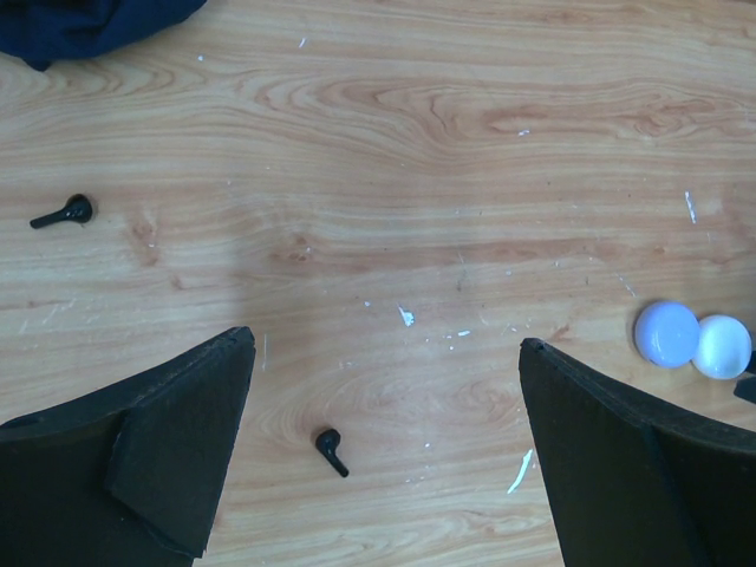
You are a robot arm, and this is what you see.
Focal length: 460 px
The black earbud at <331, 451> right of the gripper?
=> No.
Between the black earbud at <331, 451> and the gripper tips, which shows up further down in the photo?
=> The black earbud at <331, 451>.
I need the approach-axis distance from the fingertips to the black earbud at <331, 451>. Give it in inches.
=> 0.9 inches.
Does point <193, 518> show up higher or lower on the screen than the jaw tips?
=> Lower.
